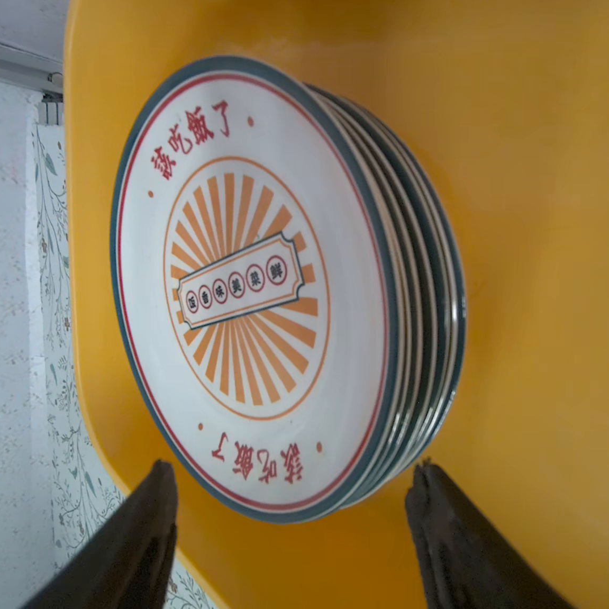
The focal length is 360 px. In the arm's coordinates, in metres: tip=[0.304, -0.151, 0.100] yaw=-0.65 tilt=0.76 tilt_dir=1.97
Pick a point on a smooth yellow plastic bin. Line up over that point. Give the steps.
Smooth yellow plastic bin: pixel (596, 107)
Going straight down, the gripper lands at: (355, 434)
Offset right in the picture ~ 0.056 m
Offset up in the picture ~ 0.098 m
Picture right, in the arm's axes = (cos(yaw), sin(yaw)) = (cos(-0.65), sin(-0.65)) = (0.796, -0.605)
Picture up, in the arm's axes = (-sin(yaw), cos(yaw)) = (0.605, 0.796)
Move = offset right * picture right + offset up * picture up = 0.056 * (0.796, -0.605) + 0.098 * (0.605, 0.796) = (0.104, 0.044) m
Goal = tip + move = (0.304, -0.151) + (0.104, 0.044) = (0.408, -0.107) m
Distance to move = sqrt(0.104**2 + 0.044**2) = 0.113 m
Lined up to begin with (within 0.02 m)? 0.113 >= 0.02, so no
